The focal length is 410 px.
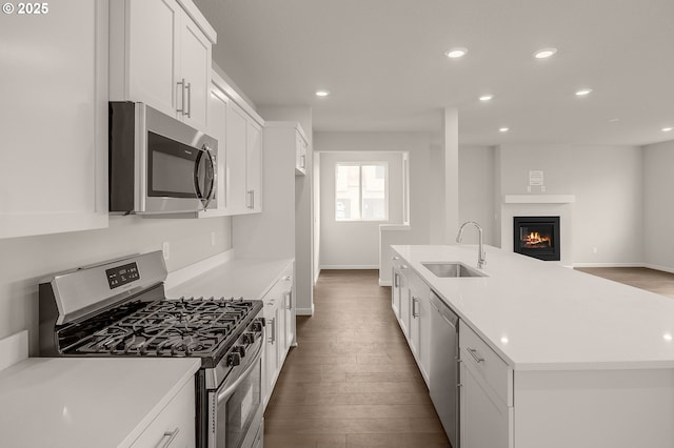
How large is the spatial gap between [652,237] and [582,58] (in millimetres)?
6839

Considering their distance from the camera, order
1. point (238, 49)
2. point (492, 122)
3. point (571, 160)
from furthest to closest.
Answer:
1. point (571, 160)
2. point (492, 122)
3. point (238, 49)

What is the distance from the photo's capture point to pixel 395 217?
888 centimetres

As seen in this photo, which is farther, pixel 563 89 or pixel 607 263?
pixel 607 263

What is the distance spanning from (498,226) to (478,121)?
3050mm

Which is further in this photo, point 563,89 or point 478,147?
point 478,147

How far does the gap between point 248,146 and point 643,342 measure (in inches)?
110

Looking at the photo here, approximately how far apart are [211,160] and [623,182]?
9509mm

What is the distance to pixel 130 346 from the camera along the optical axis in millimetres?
1373

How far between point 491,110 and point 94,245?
5.15 metres

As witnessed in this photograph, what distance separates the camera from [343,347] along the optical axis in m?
3.88

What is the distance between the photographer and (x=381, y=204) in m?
9.02

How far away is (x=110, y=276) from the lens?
5.60 ft

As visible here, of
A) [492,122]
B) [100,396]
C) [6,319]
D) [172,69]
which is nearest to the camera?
[100,396]

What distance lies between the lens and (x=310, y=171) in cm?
517

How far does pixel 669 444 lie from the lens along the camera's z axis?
1.33m

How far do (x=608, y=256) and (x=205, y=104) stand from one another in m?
9.40

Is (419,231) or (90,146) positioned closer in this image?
(90,146)

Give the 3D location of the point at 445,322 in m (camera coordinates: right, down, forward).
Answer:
(0.57, 0.52, 2.14)

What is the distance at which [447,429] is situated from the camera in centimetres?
224

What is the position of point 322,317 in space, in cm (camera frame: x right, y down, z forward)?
(-17, 115, 499)

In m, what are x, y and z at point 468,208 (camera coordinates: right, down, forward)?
(2.80, -0.33, 8.67)

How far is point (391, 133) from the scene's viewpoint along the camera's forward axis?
274 inches
